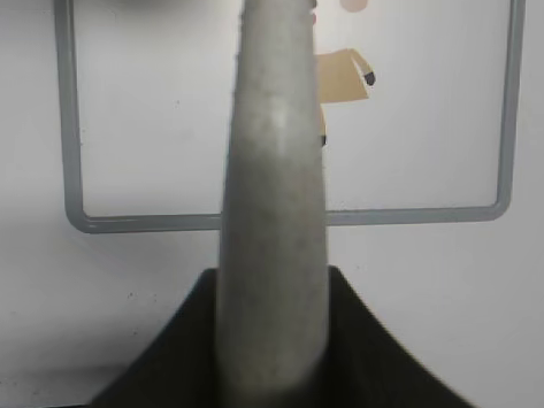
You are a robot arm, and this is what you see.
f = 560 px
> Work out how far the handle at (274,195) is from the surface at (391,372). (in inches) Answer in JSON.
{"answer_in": 1.2}
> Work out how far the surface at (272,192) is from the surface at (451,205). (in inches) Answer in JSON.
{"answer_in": 8.9}
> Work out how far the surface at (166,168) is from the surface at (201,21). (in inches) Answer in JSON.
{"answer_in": 2.8}
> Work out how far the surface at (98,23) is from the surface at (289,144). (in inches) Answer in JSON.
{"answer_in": 7.9}
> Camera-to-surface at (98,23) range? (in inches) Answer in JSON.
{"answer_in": 10.1}
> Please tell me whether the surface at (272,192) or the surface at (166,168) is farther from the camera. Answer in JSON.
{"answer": "surface at (166,168)"}
